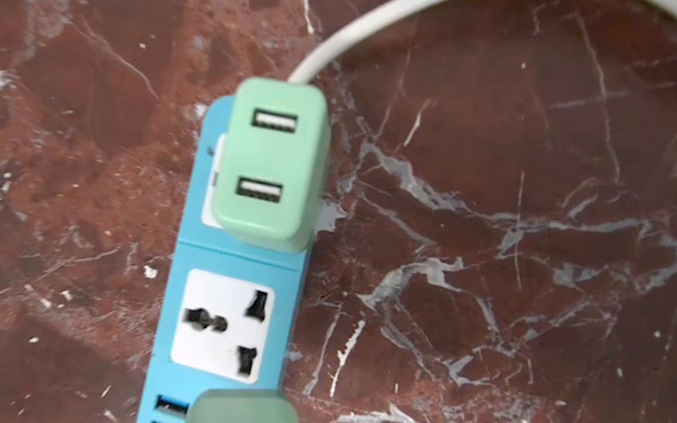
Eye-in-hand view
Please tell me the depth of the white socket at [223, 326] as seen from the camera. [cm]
16.1 centimetres.
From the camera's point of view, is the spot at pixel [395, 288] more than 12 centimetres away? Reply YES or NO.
YES.
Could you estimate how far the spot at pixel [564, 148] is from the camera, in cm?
20.7 centimetres.
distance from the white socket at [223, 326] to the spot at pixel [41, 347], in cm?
10.0 centimetres.
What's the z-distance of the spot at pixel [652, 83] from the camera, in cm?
21.3 centimetres.
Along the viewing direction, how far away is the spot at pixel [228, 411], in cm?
9.0 centimetres.
